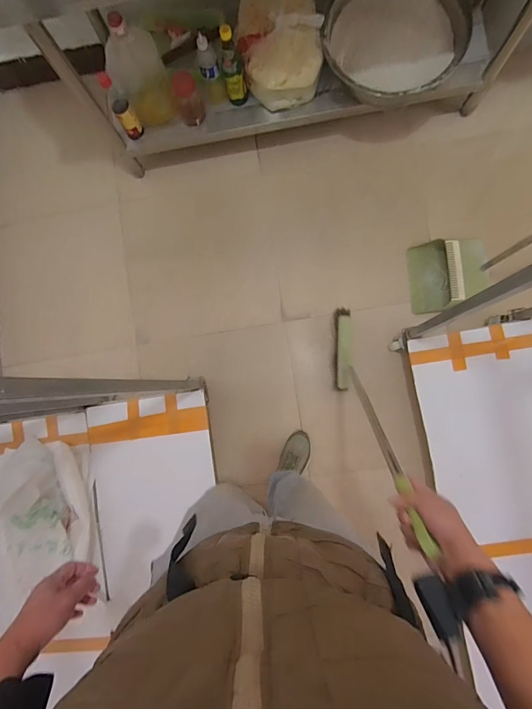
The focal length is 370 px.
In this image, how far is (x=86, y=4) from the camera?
1.287 meters

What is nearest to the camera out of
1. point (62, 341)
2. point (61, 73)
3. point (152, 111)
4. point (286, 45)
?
point (61, 73)

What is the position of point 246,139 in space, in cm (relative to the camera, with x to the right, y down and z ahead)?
(-8.0, -89.7, 154.1)

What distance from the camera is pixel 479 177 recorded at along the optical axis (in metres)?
1.470

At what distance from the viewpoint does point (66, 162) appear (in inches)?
62.87

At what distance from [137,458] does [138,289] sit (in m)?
0.684

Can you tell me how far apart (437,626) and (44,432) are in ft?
4.460

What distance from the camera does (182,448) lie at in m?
1.344

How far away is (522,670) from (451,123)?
1746 millimetres

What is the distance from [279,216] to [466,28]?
82.2 cm

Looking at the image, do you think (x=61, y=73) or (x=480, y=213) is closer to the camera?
(x=61, y=73)

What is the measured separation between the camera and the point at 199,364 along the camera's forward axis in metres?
1.545

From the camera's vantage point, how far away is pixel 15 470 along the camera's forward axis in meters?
1.346

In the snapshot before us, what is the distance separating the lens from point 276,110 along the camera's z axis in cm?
134.2

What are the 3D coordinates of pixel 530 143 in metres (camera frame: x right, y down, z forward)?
(1.047, -0.838, 1.467)

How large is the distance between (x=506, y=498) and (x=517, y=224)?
99.8cm

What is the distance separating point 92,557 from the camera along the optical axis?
125.4 centimetres

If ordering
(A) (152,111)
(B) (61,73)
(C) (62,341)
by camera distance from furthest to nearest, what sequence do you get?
1. (C) (62,341)
2. (A) (152,111)
3. (B) (61,73)

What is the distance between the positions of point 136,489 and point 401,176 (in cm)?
160.5

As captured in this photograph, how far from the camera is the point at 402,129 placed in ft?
4.938

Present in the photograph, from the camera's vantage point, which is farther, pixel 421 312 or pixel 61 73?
pixel 421 312

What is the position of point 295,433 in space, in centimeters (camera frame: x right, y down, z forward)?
(11.5, 30.3, 141.8)
